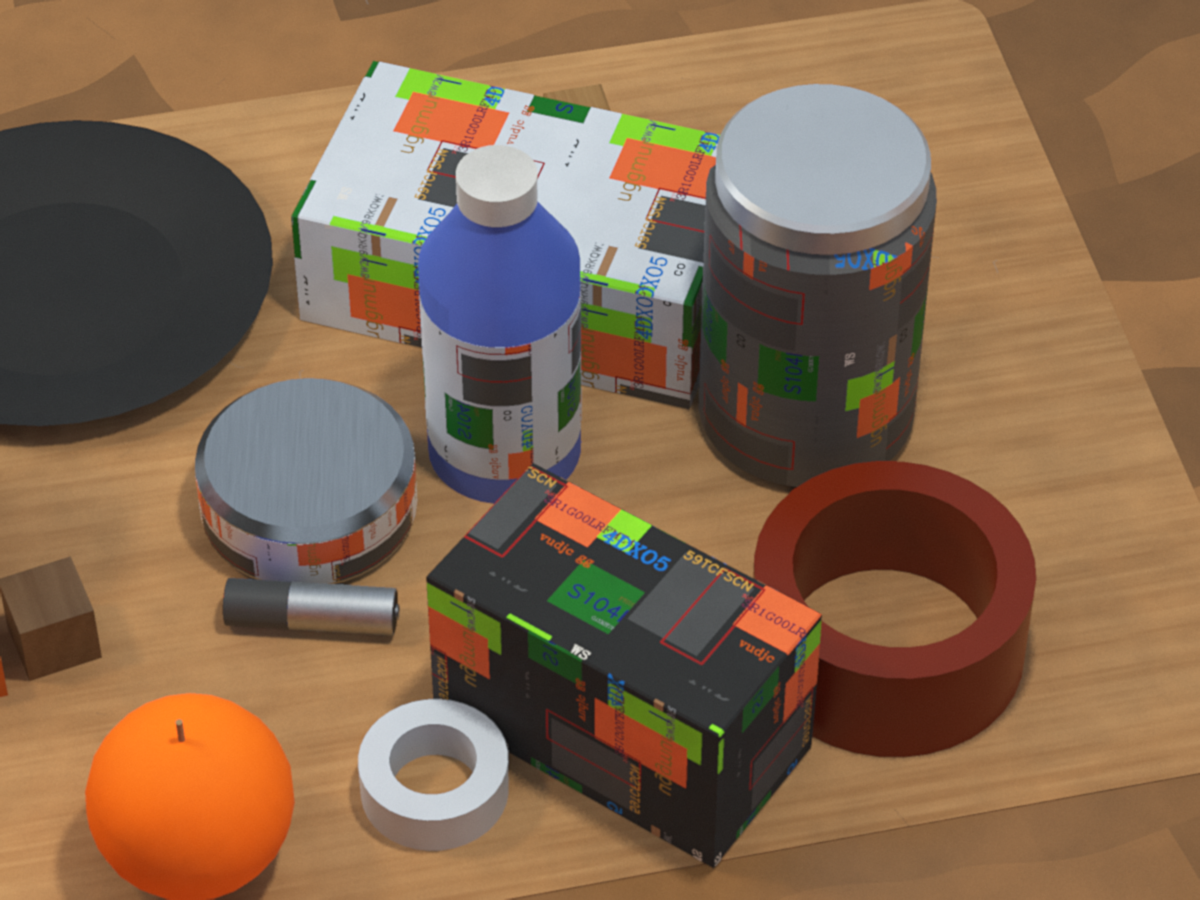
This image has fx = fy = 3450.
The can at <306, 481> has a depth from the camera of 1.3 metres.
The point at <453, 324> has a depth from the camera of 1.3 metres.
The battery at <310, 606> has a depth from the camera of 1.3 metres.
The jar at <814, 282> has a depth from the camera of 1.3 metres.
The point at <917, 669> has a depth from the camera of 1.2 metres.
